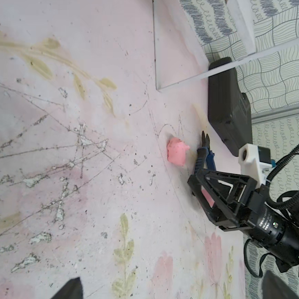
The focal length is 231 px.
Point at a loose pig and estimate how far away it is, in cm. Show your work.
Location: (177, 150)
Edges: (172, 163), (180, 139)
Apparent size = sqrt((180 - 172)**2 + (163 - 139)**2) = 25 px
True size ~ 4.0 cm
Distance = focal length * true size / apparent size = 231 * 4.0 / 25 = 37.0 cm
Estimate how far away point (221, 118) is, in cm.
58.0
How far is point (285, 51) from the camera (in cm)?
66.8
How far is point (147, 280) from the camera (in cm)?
30.2
